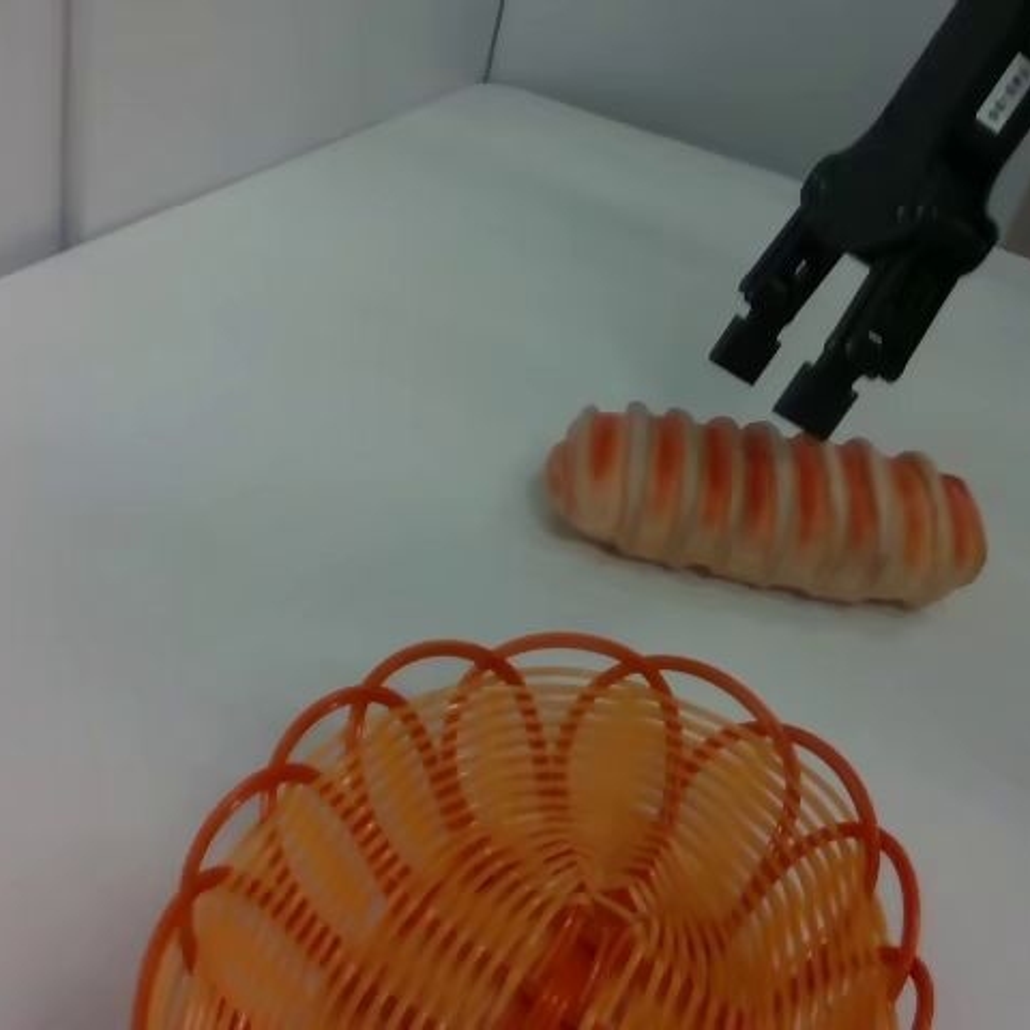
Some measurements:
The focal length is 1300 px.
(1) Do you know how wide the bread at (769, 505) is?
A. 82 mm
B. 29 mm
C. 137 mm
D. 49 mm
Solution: D. 49 mm
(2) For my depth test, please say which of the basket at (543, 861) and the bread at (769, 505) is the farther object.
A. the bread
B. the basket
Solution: A. the bread
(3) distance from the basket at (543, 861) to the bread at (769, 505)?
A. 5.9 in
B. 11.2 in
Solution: A. 5.9 in
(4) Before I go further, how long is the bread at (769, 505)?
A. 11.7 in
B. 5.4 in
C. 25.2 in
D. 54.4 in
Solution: B. 5.4 in
